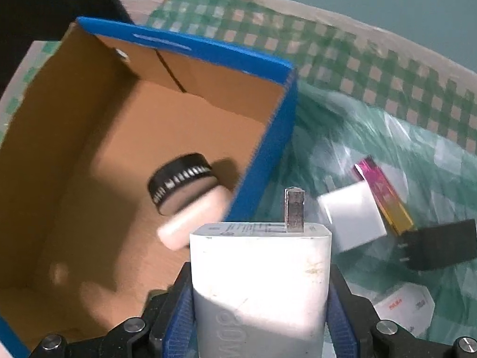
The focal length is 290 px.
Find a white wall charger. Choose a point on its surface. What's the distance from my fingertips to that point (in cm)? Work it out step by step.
Where the fingertips would meet: pixel (262, 278), depth ≈ 12.9 cm
White wall charger: pixel (260, 294), depth ≈ 10.2 cm
Ahead = object depth - fingertip depth = 10.2 - 12.9 = -2.7 cm
Right of the fingertips ≈ -0.1 cm
Down from the fingertips ≈ -0.2 cm
Straight-line distance = √(ahead² + right² + down²) = √((-2.7)² + (-0.1)² + (-0.2)²) = 2.7 cm
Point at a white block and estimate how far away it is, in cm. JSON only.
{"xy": [349, 216], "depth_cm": 23.0}
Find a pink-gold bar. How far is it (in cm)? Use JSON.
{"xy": [384, 197], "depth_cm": 24.5}
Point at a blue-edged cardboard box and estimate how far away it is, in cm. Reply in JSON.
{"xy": [272, 120], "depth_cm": 16.3}
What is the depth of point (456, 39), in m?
0.484
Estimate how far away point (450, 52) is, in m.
0.532
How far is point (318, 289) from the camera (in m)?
0.101
